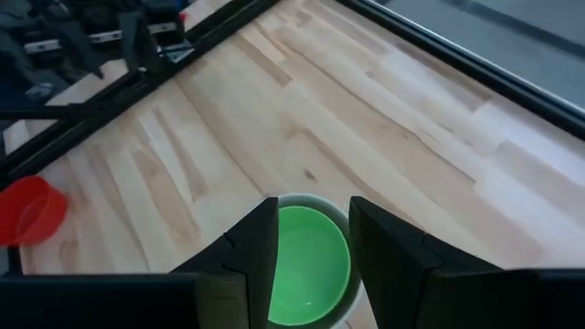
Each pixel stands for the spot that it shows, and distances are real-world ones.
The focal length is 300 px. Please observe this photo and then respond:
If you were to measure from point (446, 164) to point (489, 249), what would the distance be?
113 mm

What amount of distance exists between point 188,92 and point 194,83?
2.2cm

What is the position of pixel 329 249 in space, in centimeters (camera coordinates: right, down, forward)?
(4.6, 10.5, 36.1)

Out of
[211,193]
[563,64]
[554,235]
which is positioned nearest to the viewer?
[554,235]

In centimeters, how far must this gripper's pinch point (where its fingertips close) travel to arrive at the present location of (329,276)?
26.5

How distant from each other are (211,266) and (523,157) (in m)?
0.433

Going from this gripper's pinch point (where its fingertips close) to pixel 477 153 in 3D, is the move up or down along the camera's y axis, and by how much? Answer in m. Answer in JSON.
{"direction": "up", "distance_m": 0.030}

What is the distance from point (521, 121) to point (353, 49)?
10.76 inches

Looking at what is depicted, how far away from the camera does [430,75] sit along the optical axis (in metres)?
0.455

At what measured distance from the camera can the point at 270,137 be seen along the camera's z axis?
1.557 feet

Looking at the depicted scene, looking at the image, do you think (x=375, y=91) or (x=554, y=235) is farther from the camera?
(x=375, y=91)

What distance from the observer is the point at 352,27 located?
21.40 inches

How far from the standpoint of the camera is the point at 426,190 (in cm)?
37.7

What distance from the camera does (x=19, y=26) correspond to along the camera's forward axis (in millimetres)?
325

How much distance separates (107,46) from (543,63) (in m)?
1.767

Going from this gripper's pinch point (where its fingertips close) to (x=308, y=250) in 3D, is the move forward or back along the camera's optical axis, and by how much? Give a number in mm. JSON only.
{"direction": "forward", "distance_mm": 257}

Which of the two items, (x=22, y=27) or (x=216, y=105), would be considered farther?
(x=216, y=105)

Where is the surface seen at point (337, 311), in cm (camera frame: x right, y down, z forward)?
(4.4, 13.8, 27.7)

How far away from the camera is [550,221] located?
1.074ft

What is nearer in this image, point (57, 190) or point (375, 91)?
point (375, 91)

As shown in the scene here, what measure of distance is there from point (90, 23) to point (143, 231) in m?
0.289

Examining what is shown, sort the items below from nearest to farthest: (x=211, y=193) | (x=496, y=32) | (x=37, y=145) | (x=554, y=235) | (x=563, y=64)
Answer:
(x=554, y=235)
(x=211, y=193)
(x=37, y=145)
(x=563, y=64)
(x=496, y=32)

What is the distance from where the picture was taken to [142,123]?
1.843 feet

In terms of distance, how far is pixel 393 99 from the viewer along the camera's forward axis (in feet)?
1.483

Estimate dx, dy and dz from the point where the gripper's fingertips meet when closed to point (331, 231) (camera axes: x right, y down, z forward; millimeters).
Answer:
(38, 64, 249)

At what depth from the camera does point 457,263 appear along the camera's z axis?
6.1 centimetres

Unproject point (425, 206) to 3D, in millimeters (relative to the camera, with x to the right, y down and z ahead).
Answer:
(166, 53, 369)
